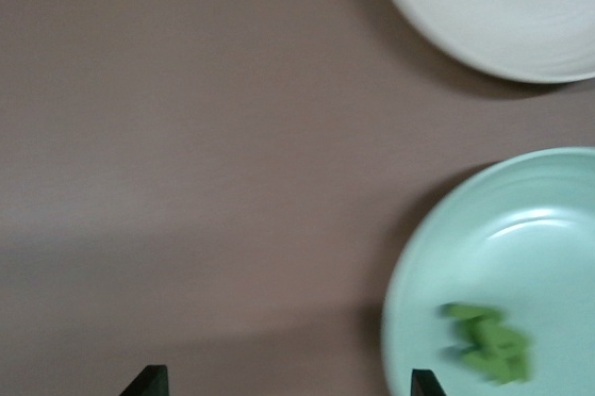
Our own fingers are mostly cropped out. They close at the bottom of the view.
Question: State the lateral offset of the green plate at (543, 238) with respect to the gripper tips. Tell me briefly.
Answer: 143 millimeters right or so.

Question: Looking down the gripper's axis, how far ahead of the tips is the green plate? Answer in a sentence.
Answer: I'd say 82 millimeters.

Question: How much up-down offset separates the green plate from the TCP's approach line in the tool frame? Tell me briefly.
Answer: Approximately 51 millimeters up.

